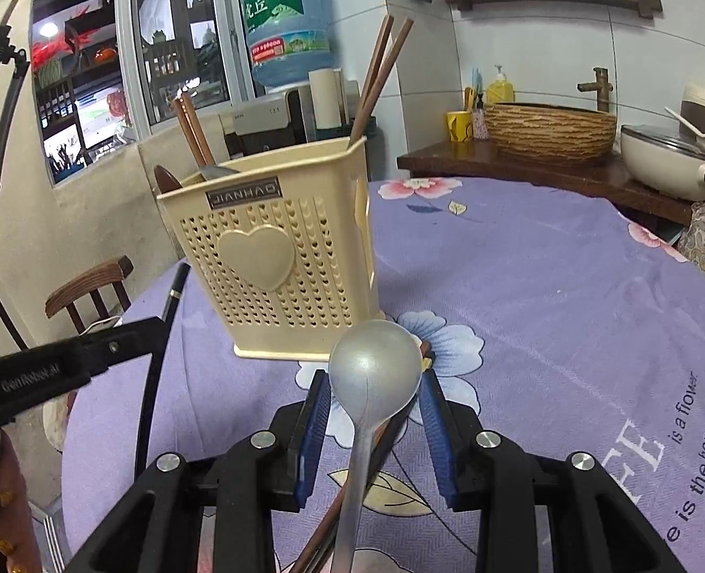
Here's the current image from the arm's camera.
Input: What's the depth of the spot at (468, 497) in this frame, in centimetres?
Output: 6.1 cm
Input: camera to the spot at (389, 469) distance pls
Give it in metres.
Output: 0.169 m
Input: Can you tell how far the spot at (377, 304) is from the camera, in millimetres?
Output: 261 mm
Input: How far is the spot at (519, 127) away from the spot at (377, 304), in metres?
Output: 0.653 m
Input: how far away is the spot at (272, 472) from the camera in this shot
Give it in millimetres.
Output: 70 mm
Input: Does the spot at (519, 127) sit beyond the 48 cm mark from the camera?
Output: yes
